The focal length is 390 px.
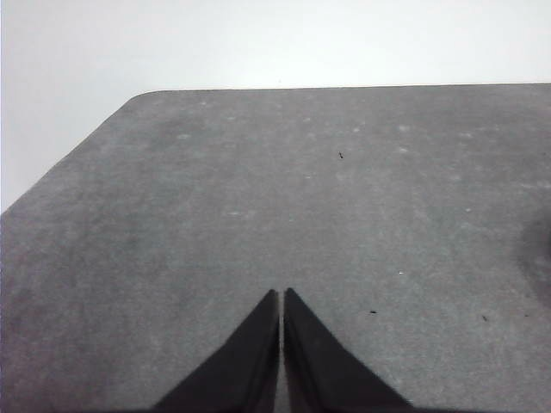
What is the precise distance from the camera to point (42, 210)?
384mm

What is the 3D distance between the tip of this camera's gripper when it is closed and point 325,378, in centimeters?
4.9

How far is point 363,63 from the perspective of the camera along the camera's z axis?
671mm

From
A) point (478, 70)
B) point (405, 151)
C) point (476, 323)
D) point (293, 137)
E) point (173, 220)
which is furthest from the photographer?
point (478, 70)

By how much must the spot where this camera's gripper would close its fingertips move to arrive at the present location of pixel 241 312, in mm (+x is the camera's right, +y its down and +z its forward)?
(-29, 43, 147)

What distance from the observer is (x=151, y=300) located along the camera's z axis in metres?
0.28

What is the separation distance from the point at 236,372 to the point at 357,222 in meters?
0.29

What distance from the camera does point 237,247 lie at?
0.33 m

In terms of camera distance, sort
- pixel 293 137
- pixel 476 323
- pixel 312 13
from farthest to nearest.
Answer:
1. pixel 312 13
2. pixel 293 137
3. pixel 476 323

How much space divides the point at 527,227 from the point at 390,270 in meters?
0.14

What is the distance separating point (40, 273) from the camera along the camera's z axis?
309 mm

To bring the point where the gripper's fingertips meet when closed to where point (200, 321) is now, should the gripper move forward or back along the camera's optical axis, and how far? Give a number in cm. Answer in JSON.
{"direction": "forward", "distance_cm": 14.1}

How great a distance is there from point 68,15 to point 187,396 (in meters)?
0.74

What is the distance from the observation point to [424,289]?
0.930 ft

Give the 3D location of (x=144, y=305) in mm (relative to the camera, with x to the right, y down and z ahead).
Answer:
(-98, 70, 278)

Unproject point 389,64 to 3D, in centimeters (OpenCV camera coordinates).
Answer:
(18.4, -24.4, 67.2)

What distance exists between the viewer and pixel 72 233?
0.35 metres

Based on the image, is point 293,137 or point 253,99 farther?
point 253,99

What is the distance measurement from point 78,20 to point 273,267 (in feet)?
1.93

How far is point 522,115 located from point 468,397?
480 millimetres

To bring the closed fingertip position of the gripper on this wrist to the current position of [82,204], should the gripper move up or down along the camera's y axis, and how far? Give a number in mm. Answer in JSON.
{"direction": "up", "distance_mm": 32}

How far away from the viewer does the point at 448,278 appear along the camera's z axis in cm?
29.3

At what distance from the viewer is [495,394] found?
21.7 cm

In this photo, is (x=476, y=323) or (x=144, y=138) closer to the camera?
(x=476, y=323)

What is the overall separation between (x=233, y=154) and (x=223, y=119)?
12.6cm

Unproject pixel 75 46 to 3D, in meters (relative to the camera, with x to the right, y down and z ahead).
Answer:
(-0.349, -0.273, 0.665)

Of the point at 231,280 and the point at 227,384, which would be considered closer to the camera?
the point at 227,384
